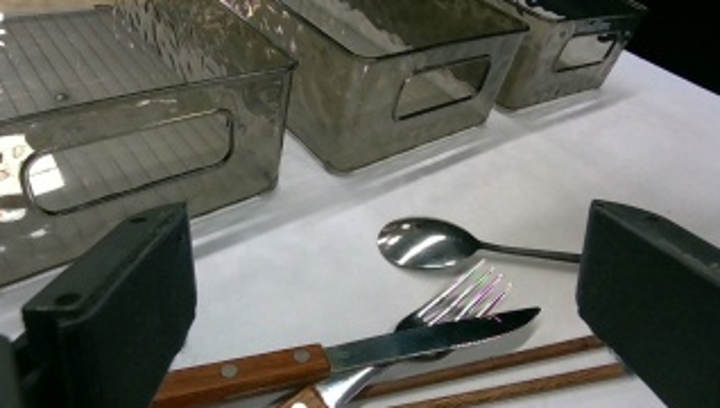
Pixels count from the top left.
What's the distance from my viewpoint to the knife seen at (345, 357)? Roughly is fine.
The depth is 19 cm.
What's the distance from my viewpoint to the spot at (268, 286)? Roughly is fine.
The depth is 22 cm.
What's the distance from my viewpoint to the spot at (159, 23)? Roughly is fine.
The depth is 33 cm.
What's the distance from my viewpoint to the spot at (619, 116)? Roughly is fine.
The depth is 43 cm.
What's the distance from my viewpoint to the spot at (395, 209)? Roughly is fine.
The depth is 28 cm.
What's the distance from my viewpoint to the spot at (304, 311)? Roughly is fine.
The depth is 22 cm.
